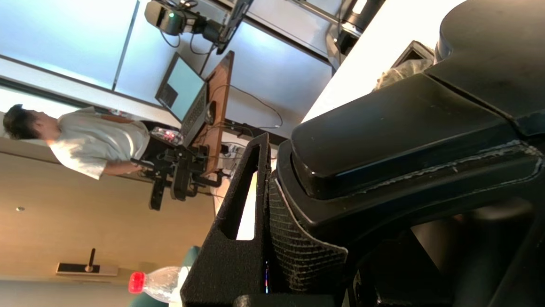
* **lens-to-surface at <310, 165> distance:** 6.8 cm
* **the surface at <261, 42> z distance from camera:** 169.7 cm
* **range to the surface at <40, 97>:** 164.4 cm
